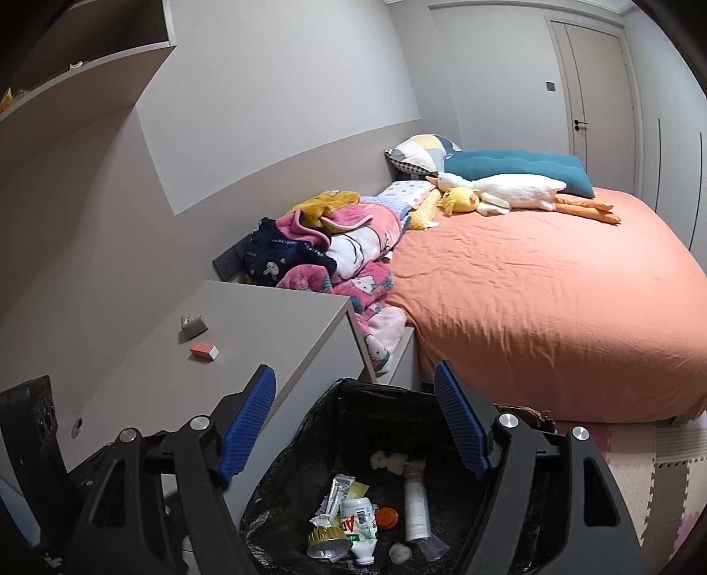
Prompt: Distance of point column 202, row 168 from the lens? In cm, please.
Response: about 64 centimetres

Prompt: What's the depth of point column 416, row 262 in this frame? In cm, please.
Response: about 103 centimetres

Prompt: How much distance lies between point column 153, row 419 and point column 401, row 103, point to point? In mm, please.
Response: about 2508 millimetres

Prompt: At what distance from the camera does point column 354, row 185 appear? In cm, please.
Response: about 136 centimetres

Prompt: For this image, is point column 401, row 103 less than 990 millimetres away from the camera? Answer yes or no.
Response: no

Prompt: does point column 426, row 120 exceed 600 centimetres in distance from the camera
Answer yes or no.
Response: no

